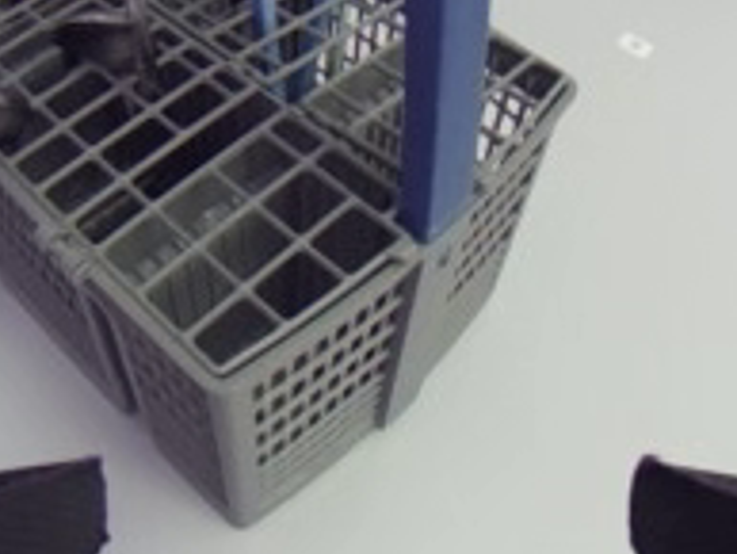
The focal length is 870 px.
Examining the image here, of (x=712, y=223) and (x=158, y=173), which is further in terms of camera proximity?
(x=712, y=223)

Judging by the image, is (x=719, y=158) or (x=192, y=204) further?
(x=719, y=158)

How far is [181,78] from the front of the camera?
24.9 centimetres

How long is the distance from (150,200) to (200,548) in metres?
0.130

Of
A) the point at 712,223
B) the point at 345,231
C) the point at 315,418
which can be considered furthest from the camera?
the point at 712,223

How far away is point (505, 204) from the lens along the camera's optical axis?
0.267 meters

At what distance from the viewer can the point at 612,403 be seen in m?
0.332

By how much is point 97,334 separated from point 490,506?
15.0cm

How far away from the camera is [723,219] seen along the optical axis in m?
0.391

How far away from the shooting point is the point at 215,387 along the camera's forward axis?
0.190m

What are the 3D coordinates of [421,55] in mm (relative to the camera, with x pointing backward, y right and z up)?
(-174, 11, 46)

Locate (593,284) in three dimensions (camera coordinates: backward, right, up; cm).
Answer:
(-36.4, 9.6, -0.3)

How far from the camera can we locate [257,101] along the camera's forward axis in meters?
0.243

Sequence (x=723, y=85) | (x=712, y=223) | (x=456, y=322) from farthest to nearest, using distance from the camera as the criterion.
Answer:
(x=723, y=85)
(x=712, y=223)
(x=456, y=322)

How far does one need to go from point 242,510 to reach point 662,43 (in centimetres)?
35.3

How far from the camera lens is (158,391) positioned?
24.7cm

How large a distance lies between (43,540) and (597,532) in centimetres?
25.3

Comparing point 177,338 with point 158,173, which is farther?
point 158,173

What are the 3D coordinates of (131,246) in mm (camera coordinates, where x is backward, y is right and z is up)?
(-212, -59, 8)

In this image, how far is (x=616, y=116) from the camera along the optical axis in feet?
1.397

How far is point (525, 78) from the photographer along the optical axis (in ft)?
0.841

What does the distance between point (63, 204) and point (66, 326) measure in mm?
77

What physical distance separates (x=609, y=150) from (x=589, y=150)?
10 millimetres
